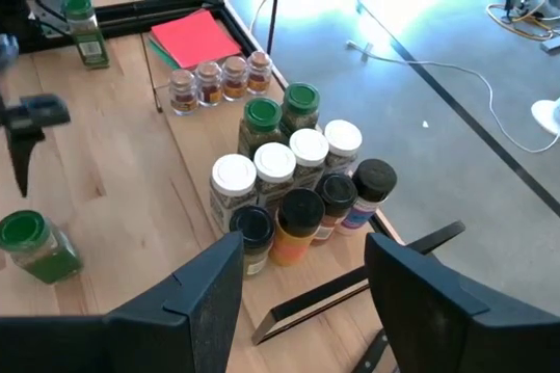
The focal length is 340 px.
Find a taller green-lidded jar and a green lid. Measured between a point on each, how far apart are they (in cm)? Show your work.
Taller green-lidded jar: at (29, 237), depth ~ 33.0 cm
Green lid: at (262, 108), depth ~ 39.2 cm
Difference in the image plane ~ 26.9 cm
Depth difference = 39.2 - 33.0 = 6.2 cm
Distance = sqrt(difference in the image plane**2 + depth difference**2) = sqrt(26.9**2 + 6.2**2) = 27.6 cm
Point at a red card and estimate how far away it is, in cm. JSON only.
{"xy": [192, 37], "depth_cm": 65.0}
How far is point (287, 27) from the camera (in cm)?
211.5
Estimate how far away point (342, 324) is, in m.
0.43
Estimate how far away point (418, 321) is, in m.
0.07
